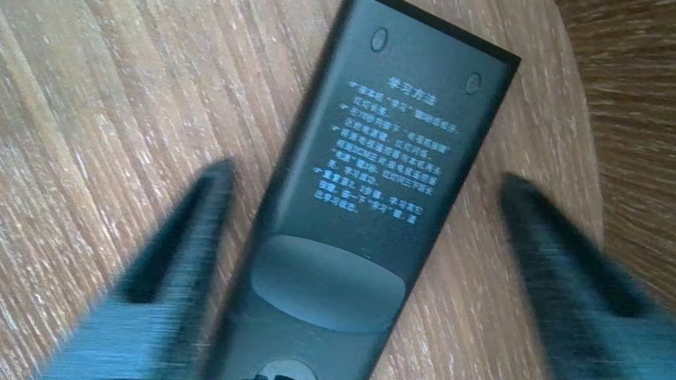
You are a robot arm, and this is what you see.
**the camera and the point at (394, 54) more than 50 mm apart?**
Yes.

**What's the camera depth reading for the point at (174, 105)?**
124 mm.

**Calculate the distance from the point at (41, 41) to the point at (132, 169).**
41 mm.

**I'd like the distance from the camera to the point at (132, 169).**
127 mm.

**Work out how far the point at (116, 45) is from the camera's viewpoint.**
120 mm.

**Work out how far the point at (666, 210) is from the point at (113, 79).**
154 mm.

